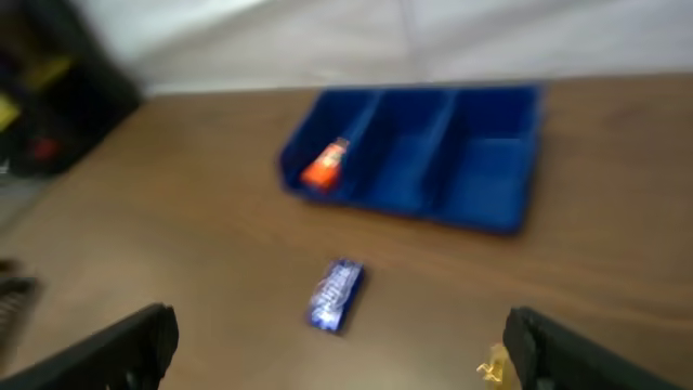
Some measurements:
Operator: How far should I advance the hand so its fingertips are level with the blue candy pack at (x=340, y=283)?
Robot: 21.9 cm
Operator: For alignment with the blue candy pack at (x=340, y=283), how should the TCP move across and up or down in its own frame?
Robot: left by 0.9 cm, down by 18.7 cm
